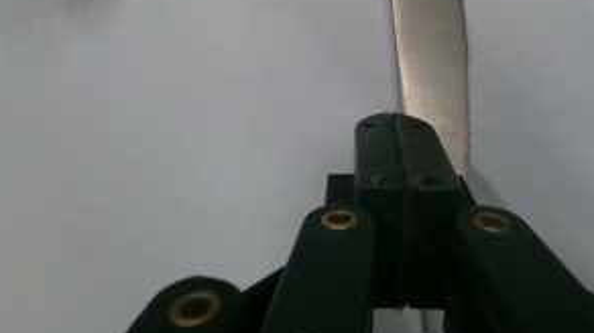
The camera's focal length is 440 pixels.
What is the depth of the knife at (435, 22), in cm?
12.8
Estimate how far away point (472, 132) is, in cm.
11.4
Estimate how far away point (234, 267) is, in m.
0.11
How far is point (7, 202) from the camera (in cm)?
11.5
